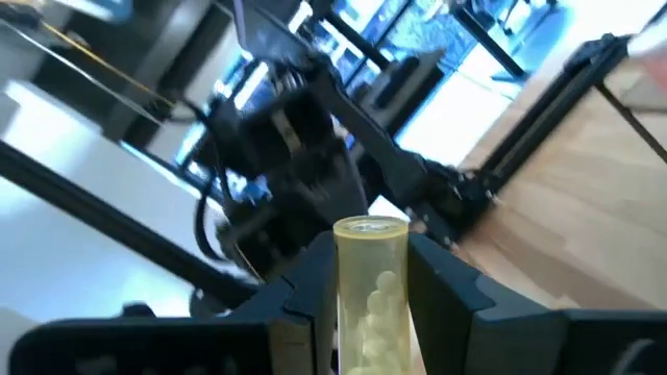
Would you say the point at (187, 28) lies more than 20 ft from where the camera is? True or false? False.
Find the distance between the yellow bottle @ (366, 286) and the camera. About 0.3 ft.
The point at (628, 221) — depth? About 1.3 ft.
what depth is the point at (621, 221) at About 1.3 ft.
